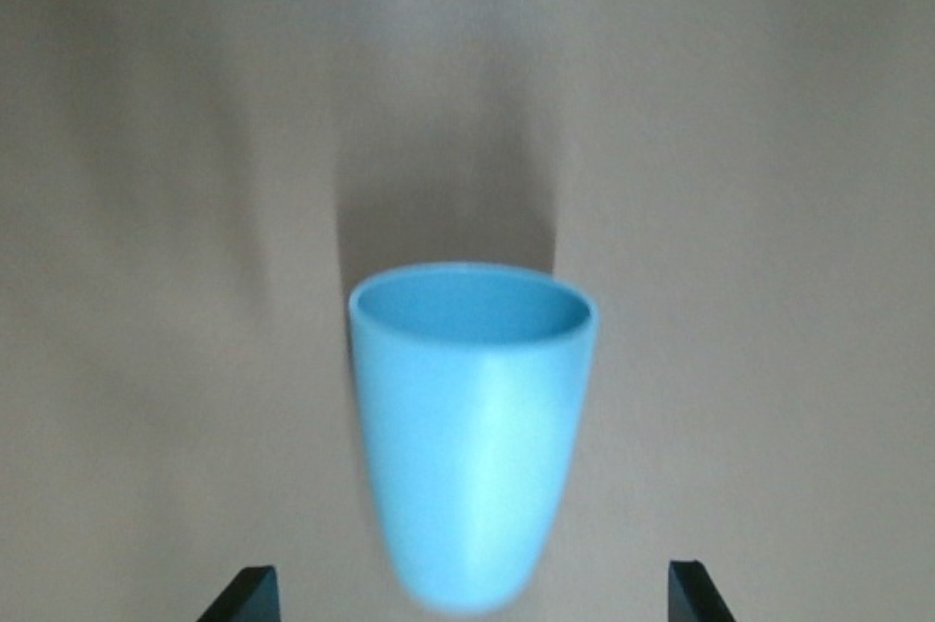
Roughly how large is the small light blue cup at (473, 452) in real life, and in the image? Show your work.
True size ≈ 12.8 cm
Edge pixels: (473, 264), (473, 612)
Size in the image = 612 − 264 = 348 px
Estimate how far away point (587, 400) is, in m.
0.269
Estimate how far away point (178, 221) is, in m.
0.233
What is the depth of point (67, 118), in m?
0.219
